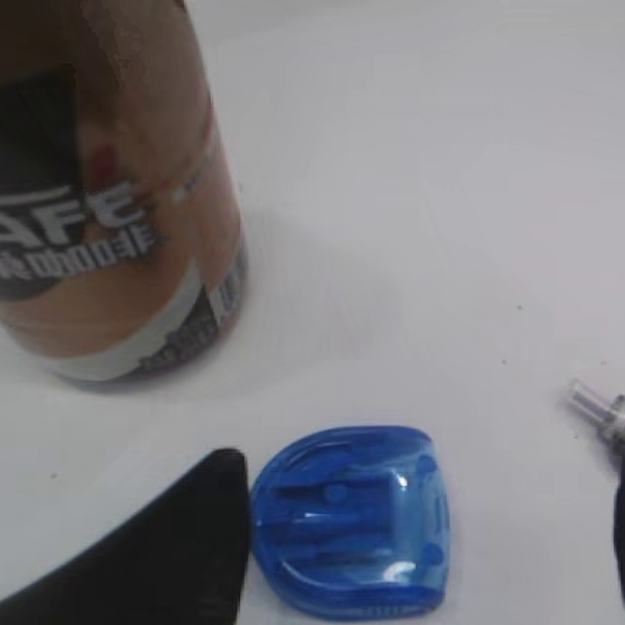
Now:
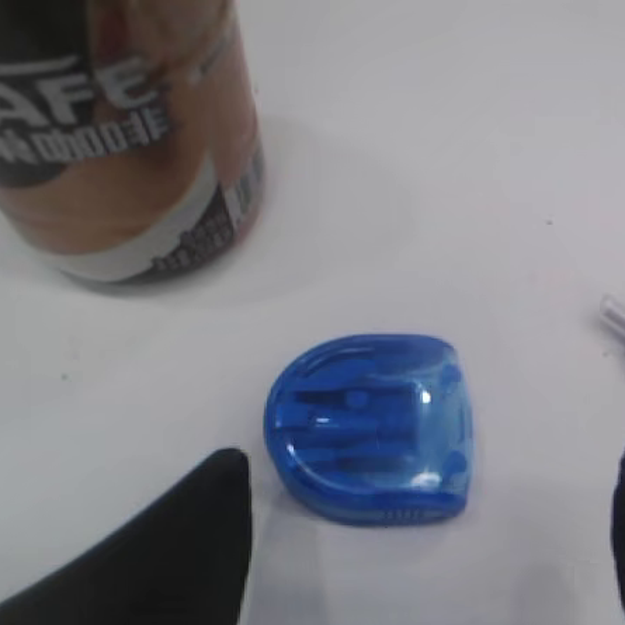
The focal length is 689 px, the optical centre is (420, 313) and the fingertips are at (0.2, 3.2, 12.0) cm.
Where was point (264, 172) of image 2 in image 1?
[248, 266]
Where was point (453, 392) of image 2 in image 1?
[429, 481]
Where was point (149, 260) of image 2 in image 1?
[137, 360]
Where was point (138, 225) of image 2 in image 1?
[126, 329]
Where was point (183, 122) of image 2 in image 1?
[168, 236]
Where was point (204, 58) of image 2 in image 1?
[187, 177]
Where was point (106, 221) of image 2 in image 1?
[95, 326]
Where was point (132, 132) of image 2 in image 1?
[121, 247]
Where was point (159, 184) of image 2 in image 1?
[146, 291]
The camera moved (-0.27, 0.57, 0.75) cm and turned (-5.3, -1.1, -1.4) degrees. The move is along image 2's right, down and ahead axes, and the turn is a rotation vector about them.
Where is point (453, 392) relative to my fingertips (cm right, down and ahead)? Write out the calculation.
In image 1: (429, 481)
Lens distortion: small
With the camera's turn undone = (429, 481) rotated by (5.3, 1.1, 1.4) degrees = (439, 415)
Disparity in y = 415 − 392 = 23 px
Pixels from centre = 415 − 313 = 102 px
Depth = (focal length × move down − pixels from centre × move ahead) ÷ disparity = (689 × 0.57 − 102 × 0.75) ÷ 23 = (392.73 − 76.5) ÷ 23 = 316.23 ÷ 23 = 13.7 cm
Right of the camera = (x − centre x) × depth ÷ focal length = (453 − 420) × 13.7 ÷ 689 = 0.7 cm
Down from the camera = (y − centre y) × depth ÷ focal length = (392 − 313) × 13.7 ÷ 689 = 1.6 cm
From the fingertips = (right, down, depth) − fingertips = (0.7, 1.6, 13.7) − (0.2, 3.2, 12.0) = (0.5, -1.6, 1.7) cm
Between the fingers? no
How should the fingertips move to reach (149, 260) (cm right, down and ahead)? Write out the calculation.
In image 1: (137, 360)
Lens distortion: small
With the camera's turn undone = (137, 360) rotated by (5.3, 1.1, 1.4) degrees = (152, 289)
Disparity in y = 289 − 260 = 29 px
Pixels from centre = 289 − 313 = -24 px
Depth = (focal length × move down − pixels from centre × move ahead) ÷ disparity = (689 × 0.57 − (-24) × 0.75) ÷ 29 = (392.73 − (-18)) ÷ 29 = 410.73 ÷ 29 = 14.2 cm
Right of the camera = (x − centre x) × depth ÷ focal length = (149 − 420) × 14.2 ÷ 689 = -5.6 cm
Down from the camera = (y − centre y) × depth ÷ focal length = (260 − 313) × 14.2 ÷ 689 = -1.1 cm
From the fingertips = (right, down, depth) − fingertips = (-5.6, -1.1, 14.2) − (0.2, 3.2, 12.0) = (-5.8, -4.3, 2.2) cm
Between the fingers? no
